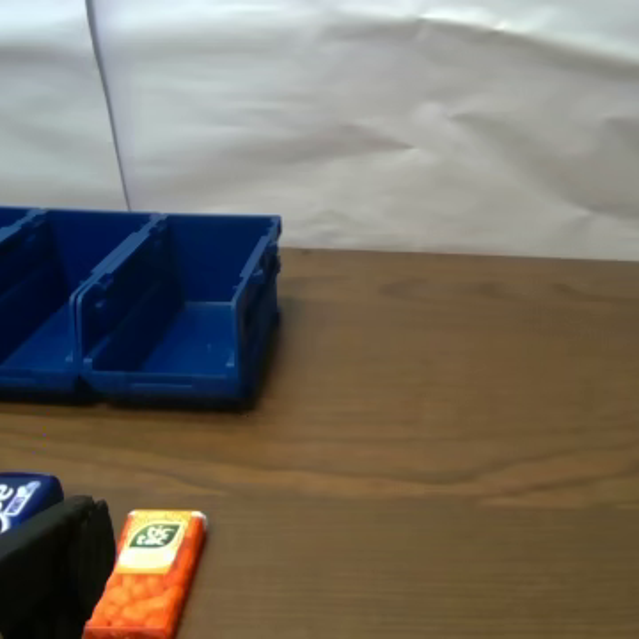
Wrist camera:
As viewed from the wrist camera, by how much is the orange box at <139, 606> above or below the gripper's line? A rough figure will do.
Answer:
Down by 146 millimeters.
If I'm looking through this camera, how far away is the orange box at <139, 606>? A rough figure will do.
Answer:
Around 243 millimeters.
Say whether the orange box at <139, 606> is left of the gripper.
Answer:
Yes.
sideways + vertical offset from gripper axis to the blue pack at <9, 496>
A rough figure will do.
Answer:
Left by 186 millimeters / down by 132 millimeters.
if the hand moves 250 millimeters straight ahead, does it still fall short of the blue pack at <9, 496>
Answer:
No.
